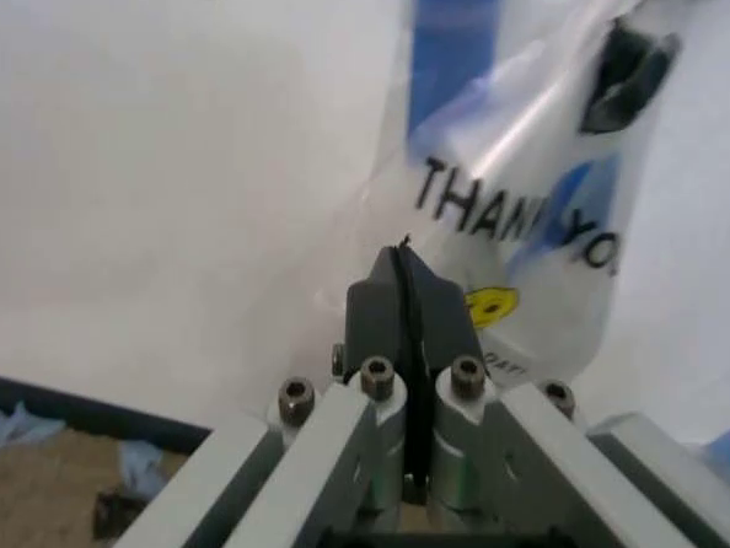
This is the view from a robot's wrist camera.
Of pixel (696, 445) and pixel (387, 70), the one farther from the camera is pixel (696, 445).
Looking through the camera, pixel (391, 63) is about 0.266m away.
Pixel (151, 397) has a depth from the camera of 0.450m.
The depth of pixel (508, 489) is 0.078m.
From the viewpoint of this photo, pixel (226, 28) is 0.236m away.
